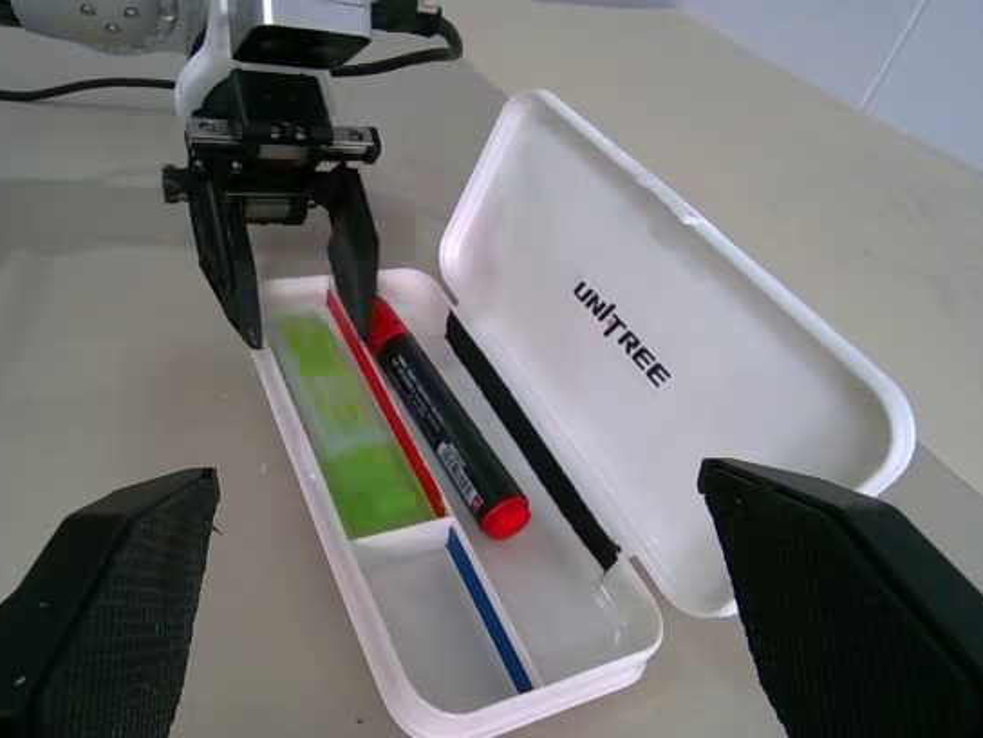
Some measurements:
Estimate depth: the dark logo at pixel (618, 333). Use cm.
24.8 centimetres.
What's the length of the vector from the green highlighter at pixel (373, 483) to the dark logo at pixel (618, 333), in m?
0.101 metres.
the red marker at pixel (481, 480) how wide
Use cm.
1.7 centimetres.
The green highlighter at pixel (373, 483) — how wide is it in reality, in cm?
2.7 centimetres.
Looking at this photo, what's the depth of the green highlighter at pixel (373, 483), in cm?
23.9 centimetres.
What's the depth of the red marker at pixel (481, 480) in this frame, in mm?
240 millimetres.
